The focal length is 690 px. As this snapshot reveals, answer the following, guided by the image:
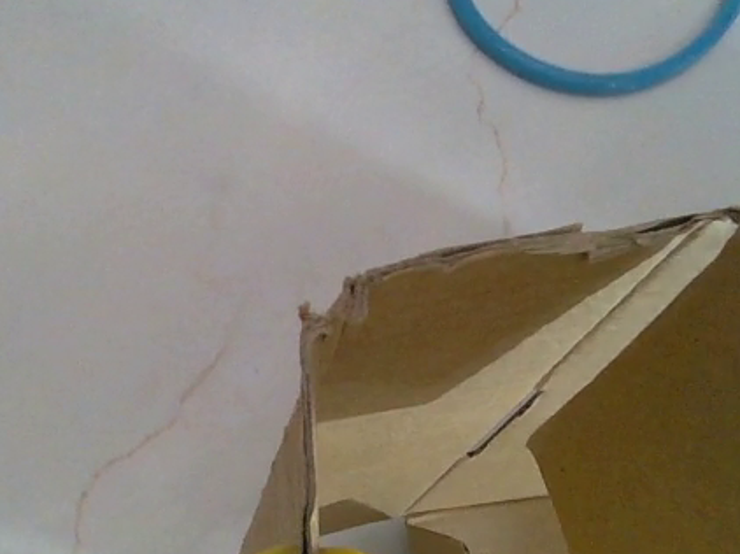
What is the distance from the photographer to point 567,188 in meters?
0.300

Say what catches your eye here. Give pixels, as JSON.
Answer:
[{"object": "paper box", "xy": [477, 386]}]

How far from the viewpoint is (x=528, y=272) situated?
88 mm

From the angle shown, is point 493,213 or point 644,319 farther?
point 493,213

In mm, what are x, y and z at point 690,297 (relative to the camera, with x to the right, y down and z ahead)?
(46, 3, 104)

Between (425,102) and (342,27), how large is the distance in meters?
0.050

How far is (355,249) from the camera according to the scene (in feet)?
0.875

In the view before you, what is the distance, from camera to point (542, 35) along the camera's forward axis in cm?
33.2

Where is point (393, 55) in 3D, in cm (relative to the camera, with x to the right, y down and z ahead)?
(1.0, -9.6, 30.9)

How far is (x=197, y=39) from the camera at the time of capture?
0.952 ft

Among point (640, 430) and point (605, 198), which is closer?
point (640, 430)

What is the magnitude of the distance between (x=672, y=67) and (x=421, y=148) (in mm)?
130

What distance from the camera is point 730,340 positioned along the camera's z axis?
0.325 ft

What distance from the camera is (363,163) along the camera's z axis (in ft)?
0.930

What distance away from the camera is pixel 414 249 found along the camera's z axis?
27.3 cm

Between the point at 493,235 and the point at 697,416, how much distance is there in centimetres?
18.2

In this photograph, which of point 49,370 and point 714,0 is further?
point 714,0

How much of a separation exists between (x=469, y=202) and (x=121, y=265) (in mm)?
139
